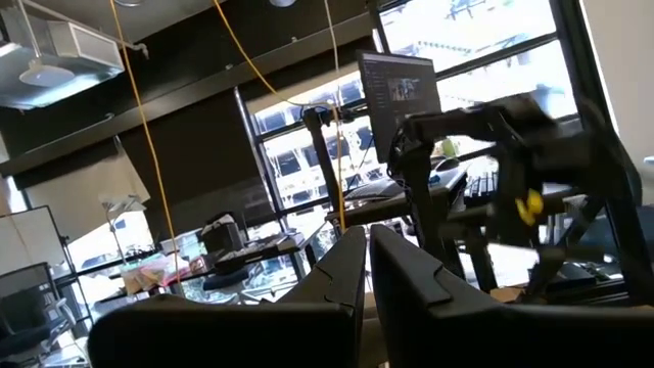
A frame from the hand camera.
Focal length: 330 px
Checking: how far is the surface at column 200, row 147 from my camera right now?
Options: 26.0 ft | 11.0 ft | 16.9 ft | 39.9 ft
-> 11.0 ft
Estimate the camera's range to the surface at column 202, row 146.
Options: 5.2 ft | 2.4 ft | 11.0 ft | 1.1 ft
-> 11.0 ft
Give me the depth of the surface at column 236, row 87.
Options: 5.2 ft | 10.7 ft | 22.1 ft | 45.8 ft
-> 10.7 ft
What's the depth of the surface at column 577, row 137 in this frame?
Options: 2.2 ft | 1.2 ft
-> 1.2 ft
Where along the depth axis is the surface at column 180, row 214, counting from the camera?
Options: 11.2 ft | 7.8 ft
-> 11.2 ft
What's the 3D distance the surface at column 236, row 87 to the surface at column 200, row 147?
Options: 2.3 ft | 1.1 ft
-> 2.3 ft
